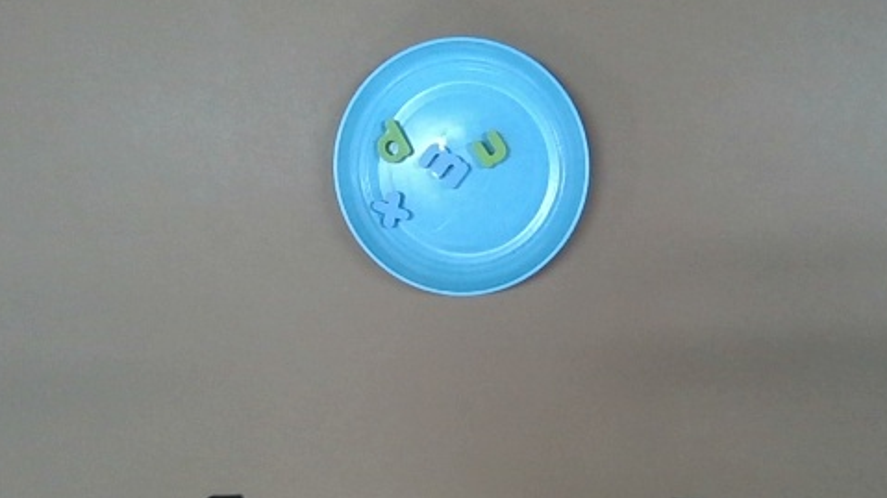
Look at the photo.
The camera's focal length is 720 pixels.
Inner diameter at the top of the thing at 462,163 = 0.19 meters
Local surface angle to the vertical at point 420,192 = 89 degrees
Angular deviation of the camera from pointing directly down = 9 degrees
